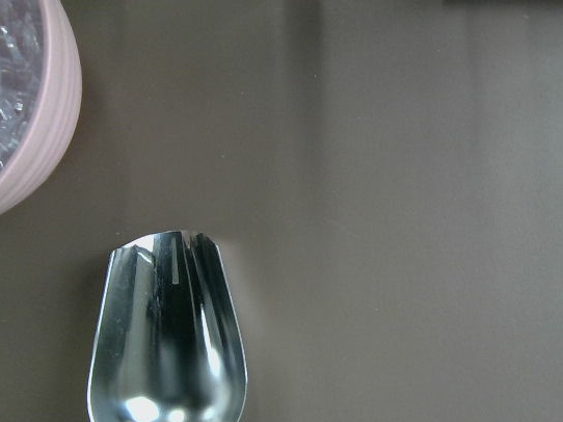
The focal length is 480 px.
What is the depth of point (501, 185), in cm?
32.3
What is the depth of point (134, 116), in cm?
32.5
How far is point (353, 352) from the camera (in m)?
0.325
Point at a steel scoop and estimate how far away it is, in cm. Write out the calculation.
Location: (167, 354)
Opposite edges: (90, 365), (245, 365)
Size in the image = 245 - 90 = 155 px
True size ~ 9.5 cm
Distance from the camera = focal length * true size / size in the image = 480 * 9.5 / 155 = 29.4 cm
